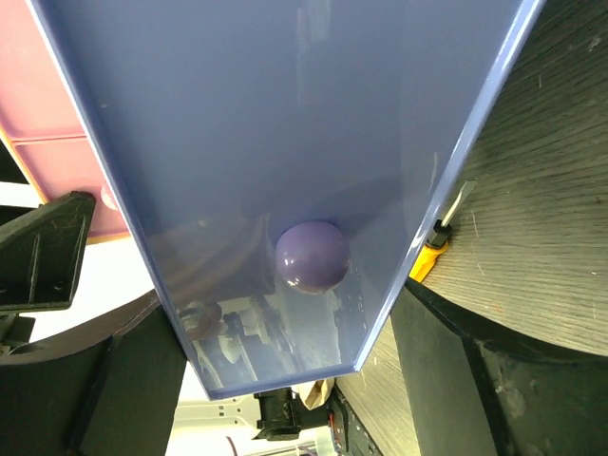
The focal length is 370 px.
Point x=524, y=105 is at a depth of 16.8 centimetres.
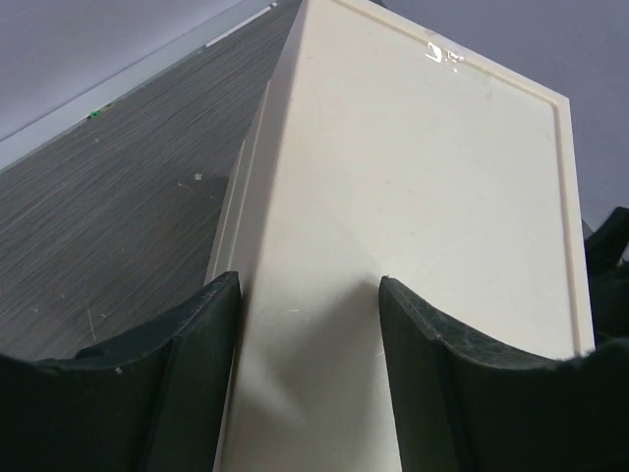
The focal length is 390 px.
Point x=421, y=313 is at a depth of 10.2 centimetres.
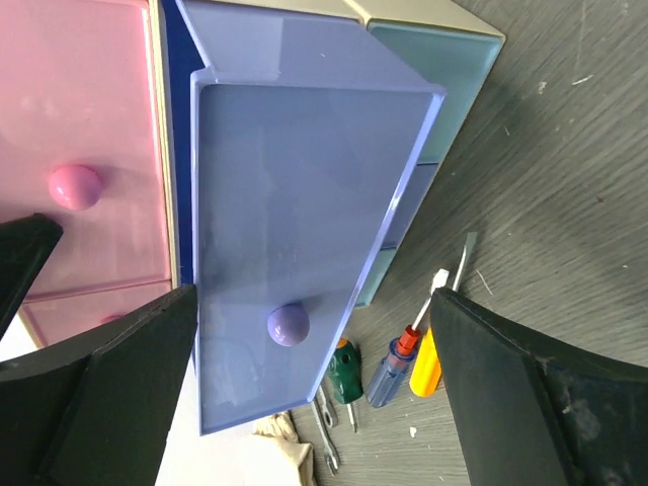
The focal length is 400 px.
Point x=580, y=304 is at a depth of 17.6 centimetres.
